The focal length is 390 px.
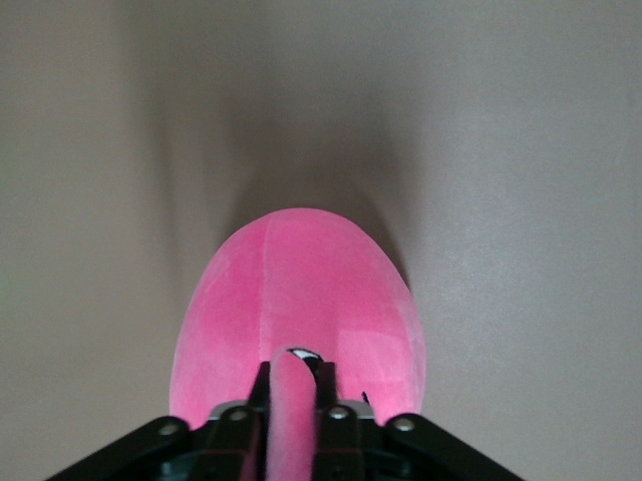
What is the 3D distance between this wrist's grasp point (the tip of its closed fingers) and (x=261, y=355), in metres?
0.020

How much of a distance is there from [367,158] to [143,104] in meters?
0.191

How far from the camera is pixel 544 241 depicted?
0.268 meters

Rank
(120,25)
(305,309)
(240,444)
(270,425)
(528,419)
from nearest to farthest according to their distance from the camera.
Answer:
1. (240,444)
2. (270,425)
3. (305,309)
4. (528,419)
5. (120,25)

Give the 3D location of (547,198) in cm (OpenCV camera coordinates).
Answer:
(15.3, -3.0, 26.4)

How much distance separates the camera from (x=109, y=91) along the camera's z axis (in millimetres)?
323

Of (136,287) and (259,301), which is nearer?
(259,301)

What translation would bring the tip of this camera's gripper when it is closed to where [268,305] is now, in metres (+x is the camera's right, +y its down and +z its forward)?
(-0.015, -0.031, 0.016)

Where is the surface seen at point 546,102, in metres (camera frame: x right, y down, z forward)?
(0.148, -0.093, 0.255)

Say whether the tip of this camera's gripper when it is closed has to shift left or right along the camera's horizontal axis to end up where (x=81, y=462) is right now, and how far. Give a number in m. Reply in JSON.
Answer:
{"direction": "left", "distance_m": 0.050}

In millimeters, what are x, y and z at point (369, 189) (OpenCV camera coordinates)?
(34, -39, 289)

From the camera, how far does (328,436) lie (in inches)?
4.14

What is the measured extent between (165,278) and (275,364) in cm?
22.8

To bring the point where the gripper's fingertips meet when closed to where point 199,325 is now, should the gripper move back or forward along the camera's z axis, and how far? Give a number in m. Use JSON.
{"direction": "forward", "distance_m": 0.036}

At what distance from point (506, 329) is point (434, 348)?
0.175ft

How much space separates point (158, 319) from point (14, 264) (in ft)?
0.531

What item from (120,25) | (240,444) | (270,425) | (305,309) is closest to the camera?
(240,444)

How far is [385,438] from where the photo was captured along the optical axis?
111 millimetres

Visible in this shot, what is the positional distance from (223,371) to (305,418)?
7.0 centimetres

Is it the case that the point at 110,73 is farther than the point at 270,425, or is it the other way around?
the point at 110,73

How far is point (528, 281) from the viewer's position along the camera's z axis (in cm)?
27.4

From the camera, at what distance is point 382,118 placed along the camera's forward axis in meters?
0.279

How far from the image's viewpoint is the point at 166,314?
34.4cm

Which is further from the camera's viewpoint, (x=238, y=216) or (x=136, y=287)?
(x=136, y=287)

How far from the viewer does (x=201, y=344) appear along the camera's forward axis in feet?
0.633

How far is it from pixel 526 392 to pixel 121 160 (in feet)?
1.225

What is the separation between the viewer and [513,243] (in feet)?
0.895
